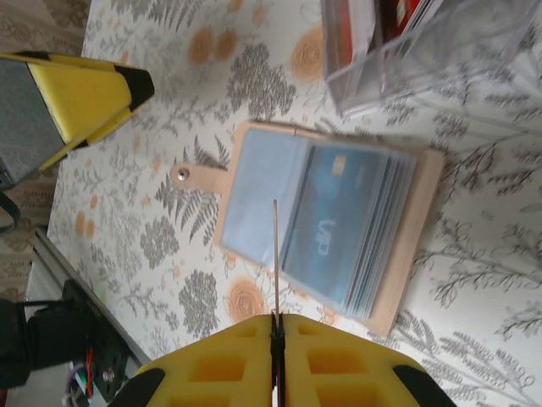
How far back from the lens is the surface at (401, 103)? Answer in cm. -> around 19.2 cm
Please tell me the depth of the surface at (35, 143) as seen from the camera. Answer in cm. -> around 15.1 cm
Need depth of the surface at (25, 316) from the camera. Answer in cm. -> around 39.8 cm
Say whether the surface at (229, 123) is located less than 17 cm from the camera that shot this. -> nope
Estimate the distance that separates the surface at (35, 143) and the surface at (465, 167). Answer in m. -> around 0.209 m
